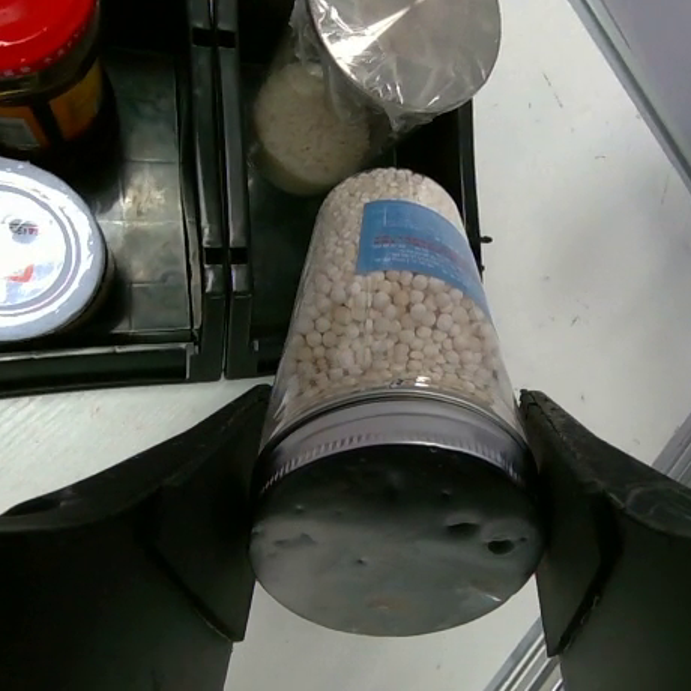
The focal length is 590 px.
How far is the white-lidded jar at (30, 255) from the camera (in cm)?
20.0
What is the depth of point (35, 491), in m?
0.282
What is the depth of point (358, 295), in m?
0.137
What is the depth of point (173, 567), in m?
0.084
